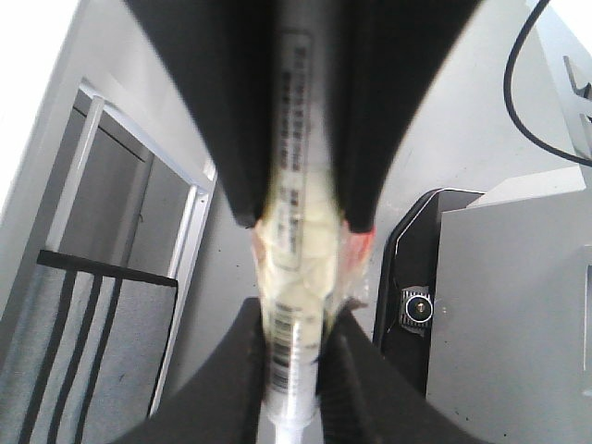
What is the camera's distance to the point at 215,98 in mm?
66

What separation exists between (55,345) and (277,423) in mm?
338

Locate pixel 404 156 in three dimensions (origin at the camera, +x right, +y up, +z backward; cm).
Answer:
(26.1, 11.3, -110.2)

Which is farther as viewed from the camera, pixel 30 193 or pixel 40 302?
pixel 40 302

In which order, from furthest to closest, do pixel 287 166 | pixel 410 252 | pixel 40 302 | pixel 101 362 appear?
pixel 410 252, pixel 101 362, pixel 40 302, pixel 287 166

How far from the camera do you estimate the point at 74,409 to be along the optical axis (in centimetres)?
41.2

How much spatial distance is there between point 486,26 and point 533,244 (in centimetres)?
79.7

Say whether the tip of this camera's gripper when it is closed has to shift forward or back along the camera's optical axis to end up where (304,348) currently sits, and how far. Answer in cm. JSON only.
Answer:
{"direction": "back", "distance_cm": 2.1}

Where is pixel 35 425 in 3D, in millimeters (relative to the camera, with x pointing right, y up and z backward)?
(-207, -177, -365)

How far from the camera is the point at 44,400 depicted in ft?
1.22

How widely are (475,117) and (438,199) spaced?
29.5cm

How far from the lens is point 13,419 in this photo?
343 mm

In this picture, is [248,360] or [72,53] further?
[72,53]

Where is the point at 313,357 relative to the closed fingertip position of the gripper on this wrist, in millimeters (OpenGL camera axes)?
(4, 0, 19)

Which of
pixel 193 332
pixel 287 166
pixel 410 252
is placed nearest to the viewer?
pixel 287 166

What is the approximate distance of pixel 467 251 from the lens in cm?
74.2

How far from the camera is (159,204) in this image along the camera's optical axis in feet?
3.74

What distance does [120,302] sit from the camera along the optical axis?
1.518ft

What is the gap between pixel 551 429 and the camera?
487mm

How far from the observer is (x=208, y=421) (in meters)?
0.07

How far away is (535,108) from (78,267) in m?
1.07

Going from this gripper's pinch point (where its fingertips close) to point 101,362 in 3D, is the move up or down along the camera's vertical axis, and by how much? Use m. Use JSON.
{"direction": "down", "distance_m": 0.120}

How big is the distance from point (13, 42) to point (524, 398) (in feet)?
1.98

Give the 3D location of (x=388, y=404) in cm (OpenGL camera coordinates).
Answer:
(1.4, -3.1, -7.2)

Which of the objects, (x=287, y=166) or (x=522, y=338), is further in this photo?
(x=522, y=338)

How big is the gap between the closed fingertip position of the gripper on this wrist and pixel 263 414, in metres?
0.04

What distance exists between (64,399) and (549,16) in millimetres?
513
